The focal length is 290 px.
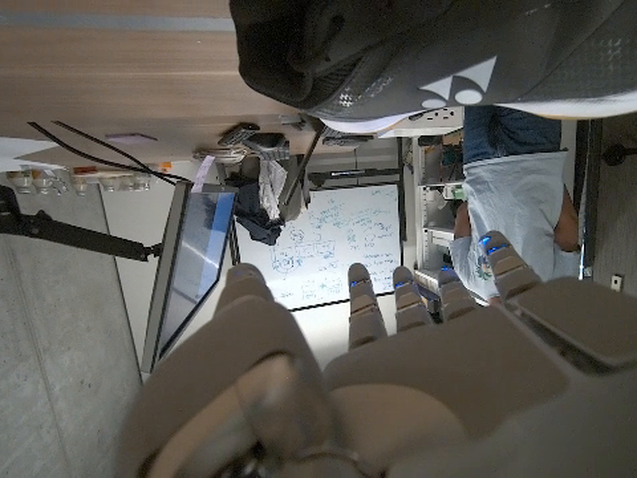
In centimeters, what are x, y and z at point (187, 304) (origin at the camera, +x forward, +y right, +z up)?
(81.1, -33.4, -16.0)

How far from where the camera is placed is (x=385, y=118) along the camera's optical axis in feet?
0.652

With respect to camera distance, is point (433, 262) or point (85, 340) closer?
point (85, 340)

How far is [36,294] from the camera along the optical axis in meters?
1.515

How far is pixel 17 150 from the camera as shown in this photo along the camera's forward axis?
87.6cm

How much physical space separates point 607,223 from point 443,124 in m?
1.404

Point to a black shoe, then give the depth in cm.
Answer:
(461, 60), 12.8 cm

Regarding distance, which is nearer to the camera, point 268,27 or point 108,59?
point 268,27

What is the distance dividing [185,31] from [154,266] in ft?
7.306

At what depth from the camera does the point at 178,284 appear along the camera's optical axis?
682 mm

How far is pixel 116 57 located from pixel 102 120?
0.923 ft

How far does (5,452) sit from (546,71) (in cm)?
190.4

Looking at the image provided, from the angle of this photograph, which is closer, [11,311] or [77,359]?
[11,311]

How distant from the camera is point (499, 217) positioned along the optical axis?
3.931 feet

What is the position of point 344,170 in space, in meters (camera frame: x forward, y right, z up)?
(2.197, 0.206, 0.462)

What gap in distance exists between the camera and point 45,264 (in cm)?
159.1

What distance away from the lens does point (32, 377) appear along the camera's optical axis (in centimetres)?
142.7

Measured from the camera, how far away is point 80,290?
180.7 centimetres
